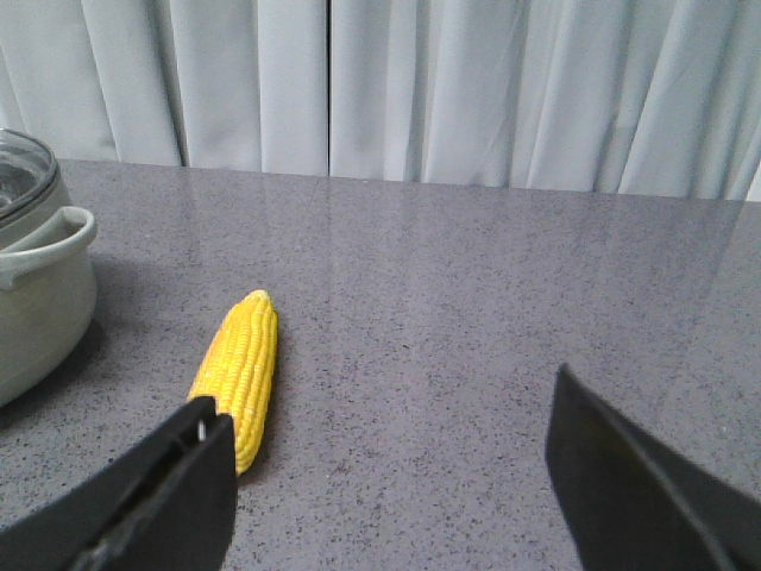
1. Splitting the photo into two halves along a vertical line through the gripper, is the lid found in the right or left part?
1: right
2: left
2
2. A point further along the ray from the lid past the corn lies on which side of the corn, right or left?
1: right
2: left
1
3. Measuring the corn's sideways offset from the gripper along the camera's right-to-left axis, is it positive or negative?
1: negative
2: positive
2
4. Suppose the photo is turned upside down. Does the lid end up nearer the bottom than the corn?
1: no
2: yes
2
